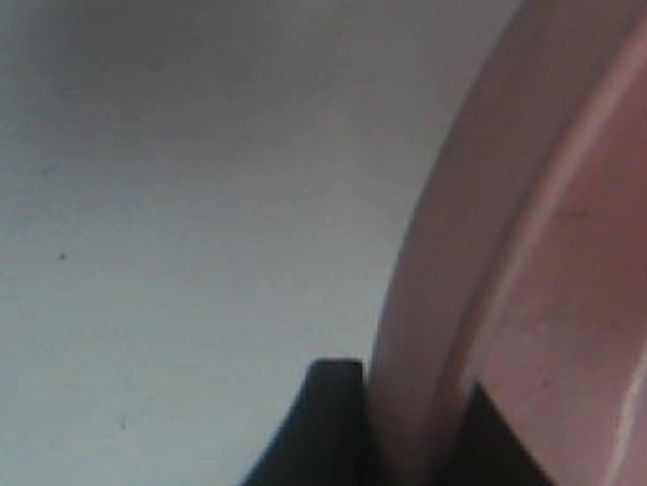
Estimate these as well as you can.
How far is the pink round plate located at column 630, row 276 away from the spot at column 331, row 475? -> 2.0 in.
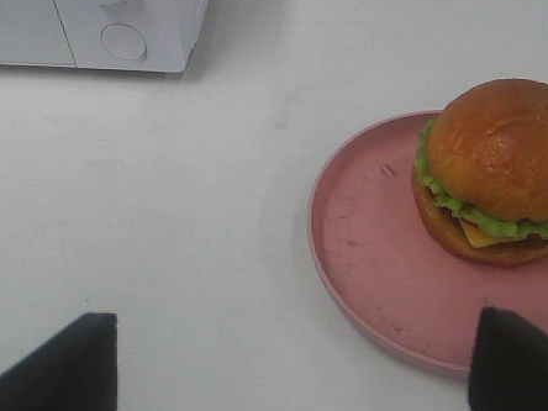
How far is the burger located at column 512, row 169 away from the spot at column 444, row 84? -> 7.7 in.
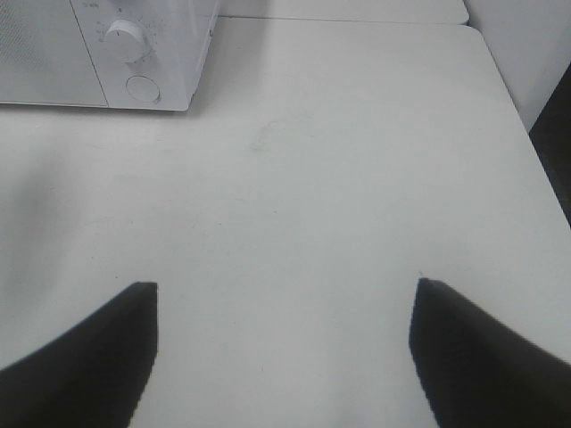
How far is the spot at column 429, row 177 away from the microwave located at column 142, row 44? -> 12.7 in.
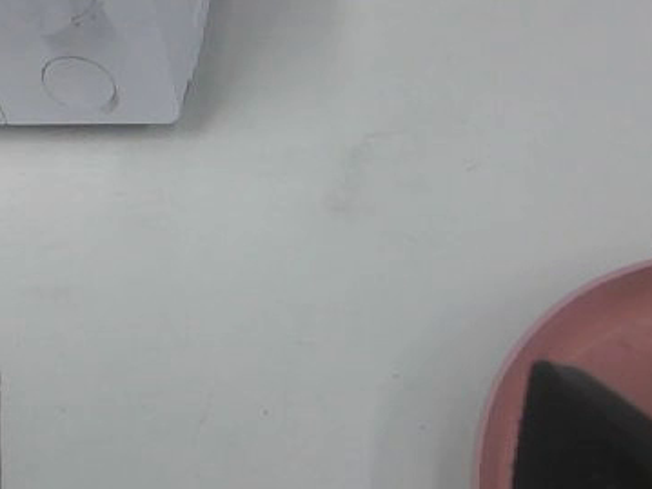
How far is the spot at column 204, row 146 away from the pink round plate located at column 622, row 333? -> 8.5 in.
